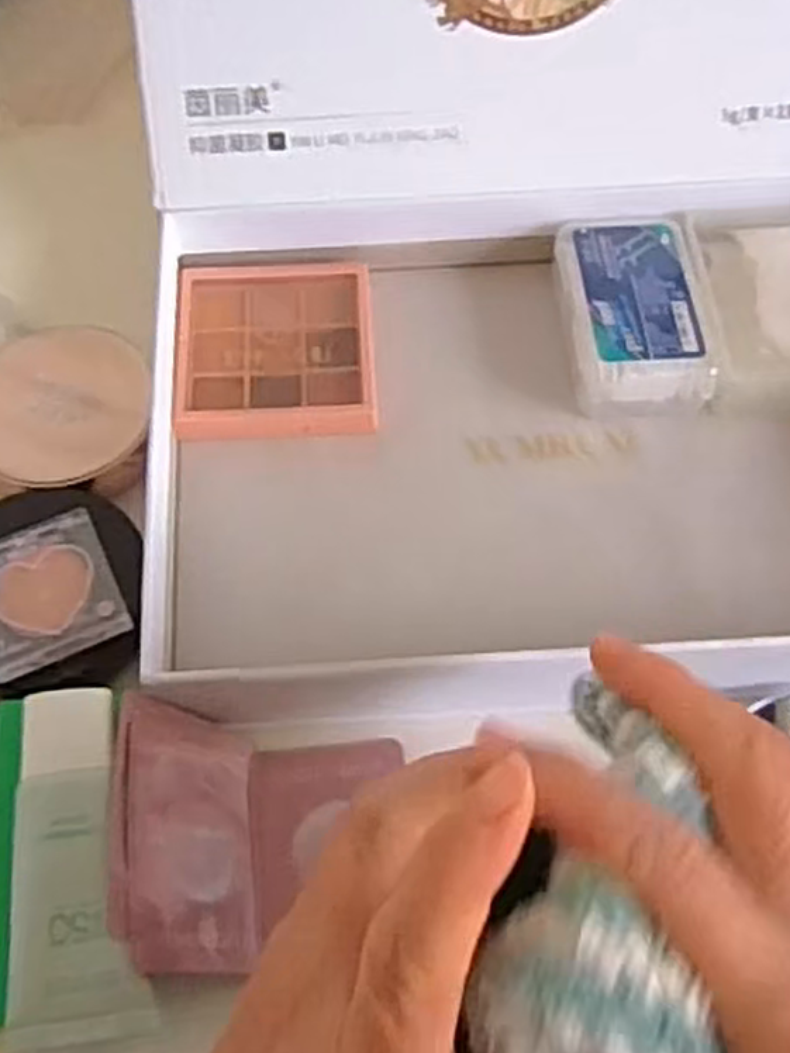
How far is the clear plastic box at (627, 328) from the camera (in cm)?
41.8
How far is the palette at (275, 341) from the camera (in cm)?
42.1
